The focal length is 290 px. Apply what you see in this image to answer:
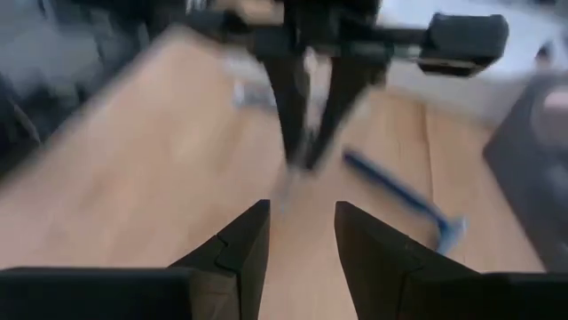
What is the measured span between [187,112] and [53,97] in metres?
0.12

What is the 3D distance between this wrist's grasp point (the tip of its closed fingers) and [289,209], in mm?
124

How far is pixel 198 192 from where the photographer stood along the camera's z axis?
232mm

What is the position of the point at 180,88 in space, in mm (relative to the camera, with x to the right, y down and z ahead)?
(-109, -79, 313)

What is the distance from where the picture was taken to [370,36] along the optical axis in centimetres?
15.6

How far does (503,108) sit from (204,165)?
31.4 centimetres

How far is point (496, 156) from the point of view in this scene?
0.894ft

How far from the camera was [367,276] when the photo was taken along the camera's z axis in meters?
0.08

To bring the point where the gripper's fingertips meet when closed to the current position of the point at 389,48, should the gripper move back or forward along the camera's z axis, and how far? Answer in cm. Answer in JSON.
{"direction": "forward", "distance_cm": 4.3}

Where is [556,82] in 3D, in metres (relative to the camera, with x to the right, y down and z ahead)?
(0.247, -0.071, 0.256)

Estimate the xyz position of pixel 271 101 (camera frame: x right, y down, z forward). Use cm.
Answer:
(-1.1, -6.4, 31.0)

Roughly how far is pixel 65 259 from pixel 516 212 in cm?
35.2

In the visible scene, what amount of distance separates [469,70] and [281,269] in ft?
0.54

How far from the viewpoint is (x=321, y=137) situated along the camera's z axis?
19.2 cm

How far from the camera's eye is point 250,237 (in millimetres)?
73

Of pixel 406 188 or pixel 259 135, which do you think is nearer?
pixel 406 188

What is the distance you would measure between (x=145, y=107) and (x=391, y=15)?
326 millimetres

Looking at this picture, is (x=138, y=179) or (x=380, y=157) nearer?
(x=138, y=179)

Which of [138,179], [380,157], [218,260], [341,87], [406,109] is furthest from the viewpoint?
[406,109]

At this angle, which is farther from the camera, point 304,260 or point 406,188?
point 406,188

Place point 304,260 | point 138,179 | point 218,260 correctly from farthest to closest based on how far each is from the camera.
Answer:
point 138,179 → point 304,260 → point 218,260

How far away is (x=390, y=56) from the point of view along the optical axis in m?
0.15

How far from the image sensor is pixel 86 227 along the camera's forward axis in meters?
0.20

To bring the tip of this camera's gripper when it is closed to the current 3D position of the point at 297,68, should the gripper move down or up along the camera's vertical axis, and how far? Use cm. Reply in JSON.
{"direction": "up", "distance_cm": 7.5}

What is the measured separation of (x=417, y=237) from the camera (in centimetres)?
22.7

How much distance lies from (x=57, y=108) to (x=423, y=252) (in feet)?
1.03

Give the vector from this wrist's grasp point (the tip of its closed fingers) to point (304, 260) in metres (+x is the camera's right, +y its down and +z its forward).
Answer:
(0.006, 0.052, 0.097)
